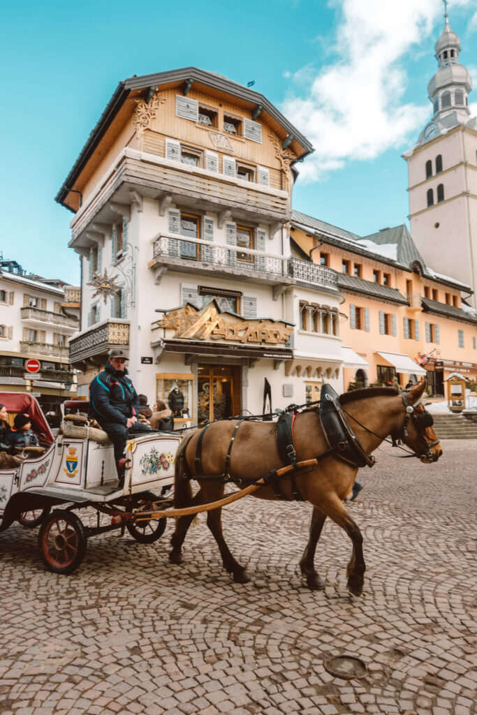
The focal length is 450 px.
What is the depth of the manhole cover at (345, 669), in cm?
313.3
